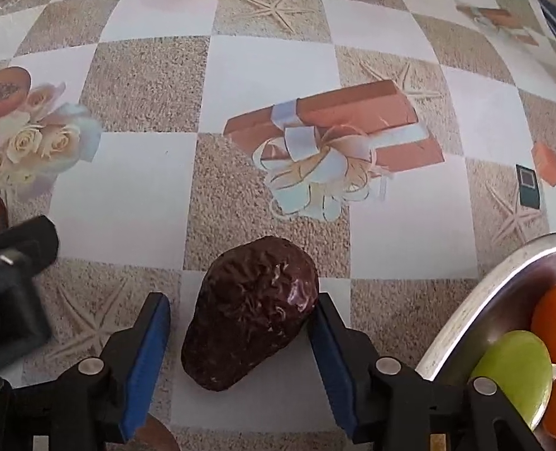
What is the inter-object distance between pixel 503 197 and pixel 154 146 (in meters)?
0.175

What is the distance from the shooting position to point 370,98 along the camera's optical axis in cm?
15.7

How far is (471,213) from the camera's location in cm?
14.7

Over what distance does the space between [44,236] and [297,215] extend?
9.7cm

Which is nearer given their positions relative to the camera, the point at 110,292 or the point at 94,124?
the point at 110,292

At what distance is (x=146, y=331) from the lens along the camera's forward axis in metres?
0.089

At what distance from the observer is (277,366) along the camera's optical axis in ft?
0.390

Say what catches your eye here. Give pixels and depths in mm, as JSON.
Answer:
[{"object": "metal bowl", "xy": [488, 277], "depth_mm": 105}]

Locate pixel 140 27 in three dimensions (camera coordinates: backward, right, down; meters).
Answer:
(-0.161, -0.076, -0.114)

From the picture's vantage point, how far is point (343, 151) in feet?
0.484

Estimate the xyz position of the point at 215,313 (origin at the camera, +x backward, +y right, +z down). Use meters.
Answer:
(-0.100, -0.018, 0.026)

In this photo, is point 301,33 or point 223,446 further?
point 301,33

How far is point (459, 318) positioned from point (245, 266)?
0.237 feet

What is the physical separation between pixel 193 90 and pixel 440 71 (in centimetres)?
13.9

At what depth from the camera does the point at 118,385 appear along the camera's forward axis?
2.64 inches

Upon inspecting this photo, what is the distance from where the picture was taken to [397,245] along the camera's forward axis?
13.9 centimetres

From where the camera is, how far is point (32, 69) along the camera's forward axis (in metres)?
0.148

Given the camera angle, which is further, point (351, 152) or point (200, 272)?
point (351, 152)
